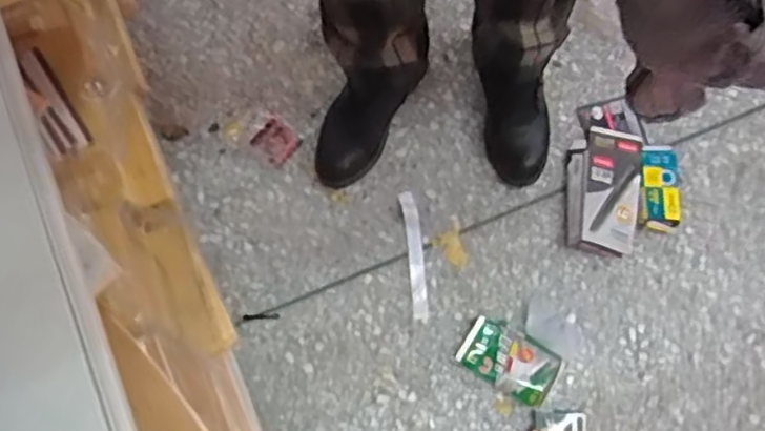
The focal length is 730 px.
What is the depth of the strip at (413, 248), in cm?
109.7
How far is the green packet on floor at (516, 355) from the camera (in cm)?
104.8
